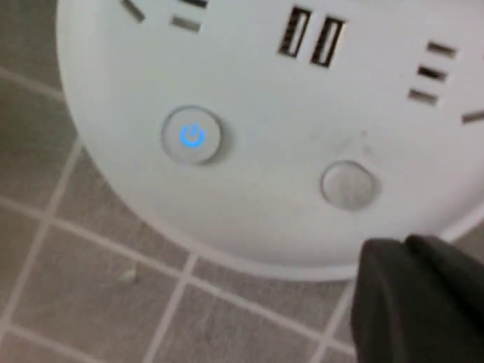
Prompt: What's the z-distance of the blue-lit power button at (192, 137) from the camera?
Response: Looks like 6.7 inches.

Prompt: distance camera the plain round button at (347, 183)
Response: 6.7 inches, roughly.

Prompt: From this photo, how wide is the plain round button at (347, 183)?
Response: 0.6 inches, roughly.

